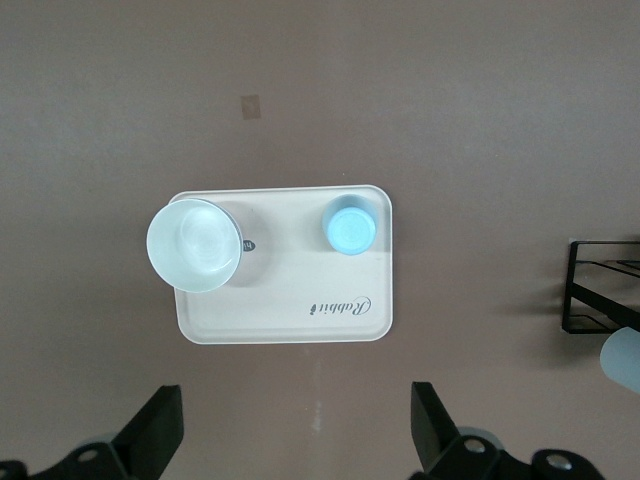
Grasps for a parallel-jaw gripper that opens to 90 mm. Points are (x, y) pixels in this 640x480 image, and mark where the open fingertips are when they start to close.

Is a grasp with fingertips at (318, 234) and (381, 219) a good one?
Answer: Yes

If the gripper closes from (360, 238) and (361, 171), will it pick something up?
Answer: No

